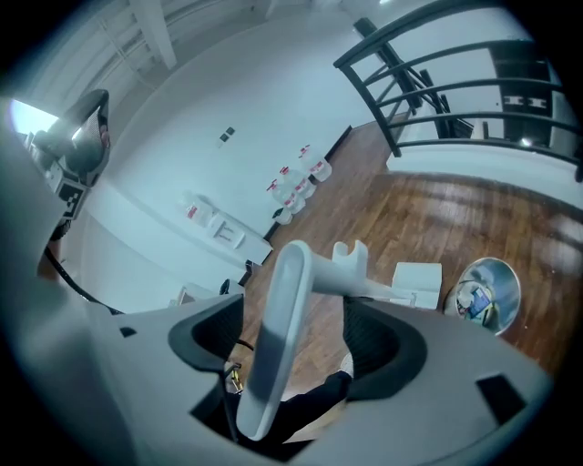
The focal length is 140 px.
| less depth (point column 380, row 248 vs point column 175, row 229) | point column 380, row 248 |
| foreground pick, point column 166, row 217 vs point column 355, row 218 | point column 355, row 218 |
| real distance point column 166, row 217 to point column 275, row 244 (metres) | 1.52 |
| distance from point column 380, row 248 to point column 175, row 229 (metres) | 2.10 |
| point column 275, row 244 distance from lens (metres) | 1.87 |
| lens-to-point column 290, row 126 distance (metres) | 1.71 |
| point column 220, row 201 depth value (metres) | 1.66 |
| spatial distance point column 220, row 201 to point column 290, row 126 (metres) | 1.44 |
